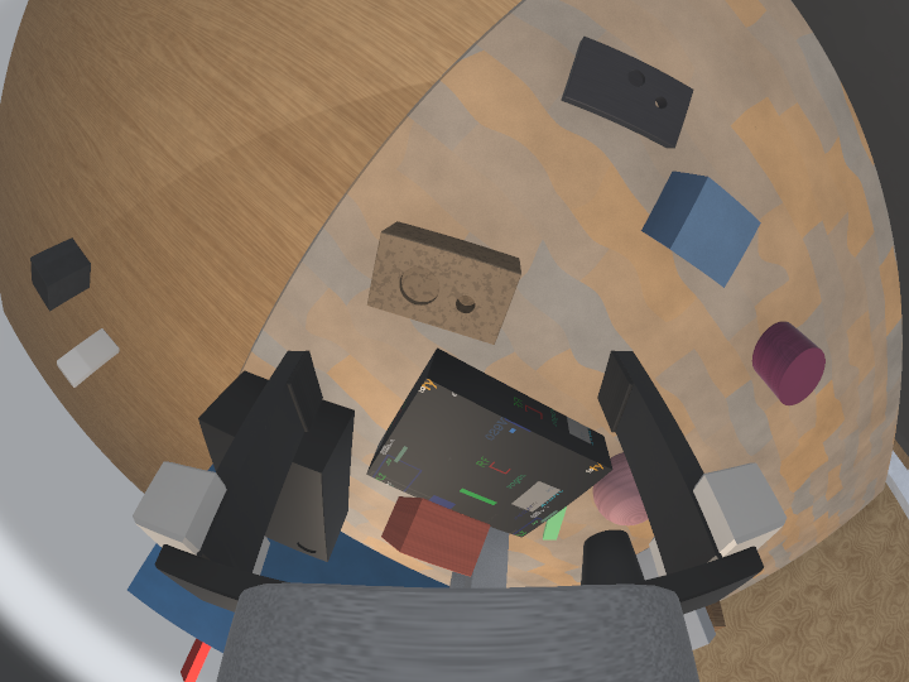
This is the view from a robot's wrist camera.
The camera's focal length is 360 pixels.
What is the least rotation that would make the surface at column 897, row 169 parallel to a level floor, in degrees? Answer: 90°
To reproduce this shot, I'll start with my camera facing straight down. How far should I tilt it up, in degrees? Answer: 30°
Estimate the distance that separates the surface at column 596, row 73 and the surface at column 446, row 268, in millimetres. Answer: 123 millimetres
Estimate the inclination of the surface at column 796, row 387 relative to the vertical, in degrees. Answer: 90°
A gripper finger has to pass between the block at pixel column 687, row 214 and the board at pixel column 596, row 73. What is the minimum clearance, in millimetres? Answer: 13 millimetres
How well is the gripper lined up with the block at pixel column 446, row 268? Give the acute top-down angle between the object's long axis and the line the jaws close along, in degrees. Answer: 16°
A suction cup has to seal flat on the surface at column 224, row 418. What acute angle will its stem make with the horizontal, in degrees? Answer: 0°
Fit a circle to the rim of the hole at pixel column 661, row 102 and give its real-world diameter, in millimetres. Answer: 7 millimetres
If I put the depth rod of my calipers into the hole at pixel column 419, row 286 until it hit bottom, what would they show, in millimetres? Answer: 4 millimetres
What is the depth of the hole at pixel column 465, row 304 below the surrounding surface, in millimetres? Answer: 10 millimetres
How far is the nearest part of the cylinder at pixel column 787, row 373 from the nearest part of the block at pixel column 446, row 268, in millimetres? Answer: 183 millimetres
